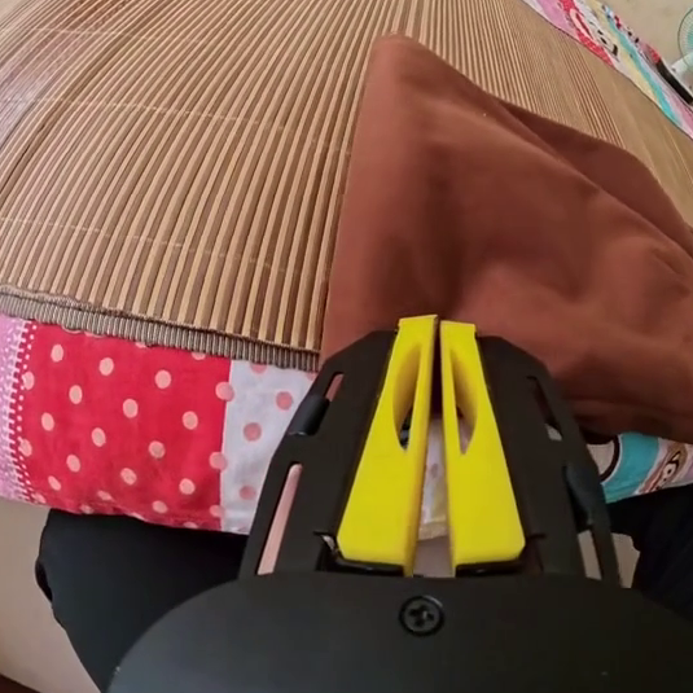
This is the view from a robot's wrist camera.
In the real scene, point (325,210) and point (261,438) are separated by 148 mm, point to point.
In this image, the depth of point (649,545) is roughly 465 mm.
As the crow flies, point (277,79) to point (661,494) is 832 mm.
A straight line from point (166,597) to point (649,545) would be 751 mm long.
